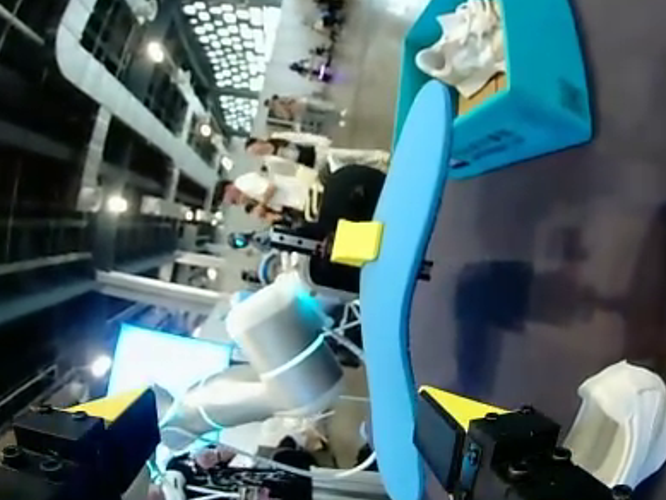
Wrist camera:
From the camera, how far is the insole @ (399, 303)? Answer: about 16.8 centimetres
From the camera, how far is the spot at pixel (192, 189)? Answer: about 751.7 centimetres
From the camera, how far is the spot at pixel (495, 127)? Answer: about 39.9 centimetres
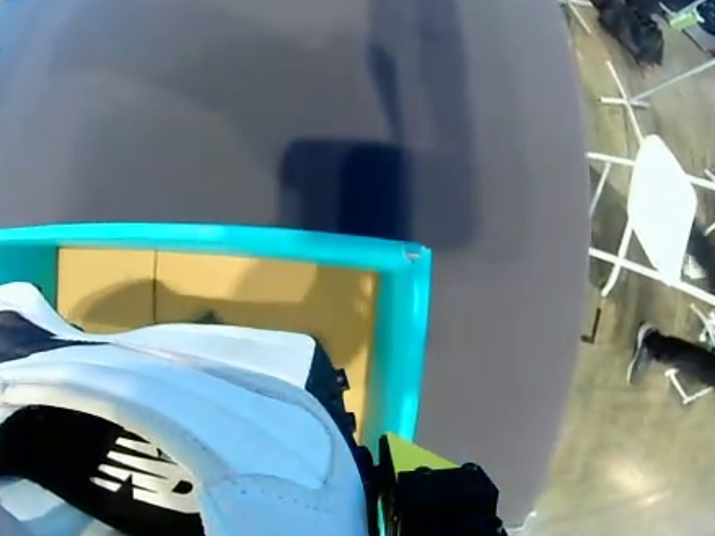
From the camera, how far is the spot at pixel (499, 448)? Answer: about 31.9 centimetres
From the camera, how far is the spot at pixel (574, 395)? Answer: about 115.6 centimetres
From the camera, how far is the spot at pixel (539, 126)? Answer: about 32.4 centimetres
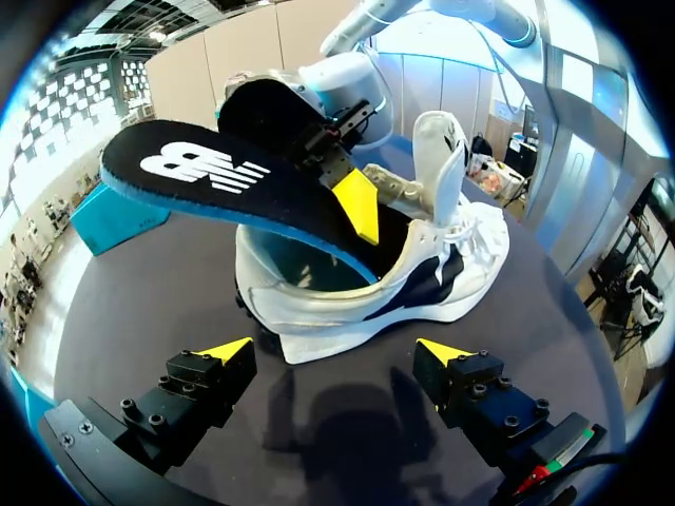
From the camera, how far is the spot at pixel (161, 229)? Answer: about 35.2 centimetres
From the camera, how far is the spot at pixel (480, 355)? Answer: about 7.4 centimetres
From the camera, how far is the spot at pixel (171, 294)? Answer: about 23.9 centimetres
